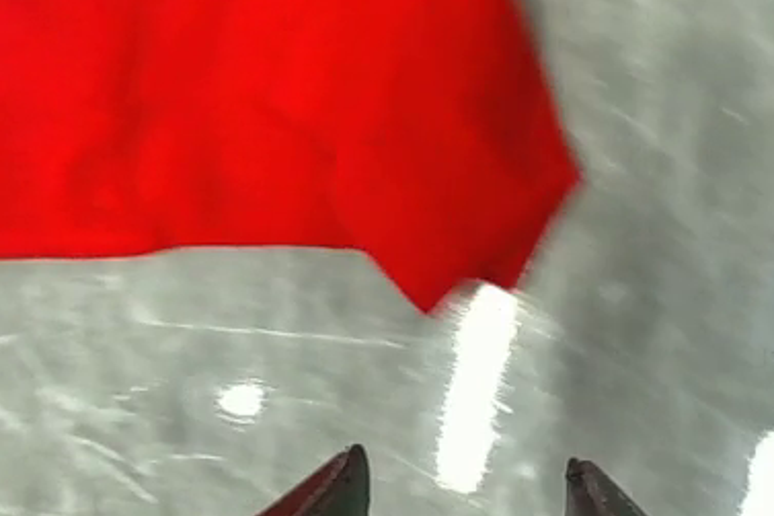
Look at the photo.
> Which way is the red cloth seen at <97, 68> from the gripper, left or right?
To reach the red cloth seen at <97, 68>, the hand has to go left.
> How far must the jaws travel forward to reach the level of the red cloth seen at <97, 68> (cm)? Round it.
For the fingertips to be even with the red cloth seen at <97, 68>, the arm must advance 16 centimeters.
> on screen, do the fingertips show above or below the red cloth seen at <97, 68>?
In the photo, the fingertips are below the red cloth seen at <97, 68>.
